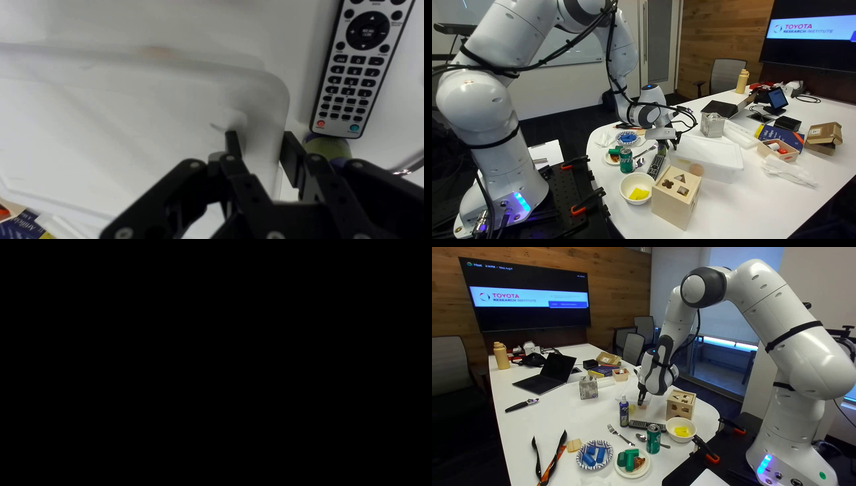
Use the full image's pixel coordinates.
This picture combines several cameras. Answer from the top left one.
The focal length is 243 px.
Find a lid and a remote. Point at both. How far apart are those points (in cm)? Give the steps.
Lid: pixel (132, 116), depth: about 17.9 cm
Remote: pixel (361, 66), depth: about 21.4 cm
Offset in the image plane: about 19.4 cm
Depth offset = 21.4 - 17.9 = 3.5 cm
Distance = sqrt(offset in the image plane^2 + depth offset^2) = sqrt(19.4^2 + 3.5^2) = 19.7 cm
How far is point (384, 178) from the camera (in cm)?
10.8
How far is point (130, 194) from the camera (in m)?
0.234
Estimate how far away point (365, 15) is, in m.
0.191
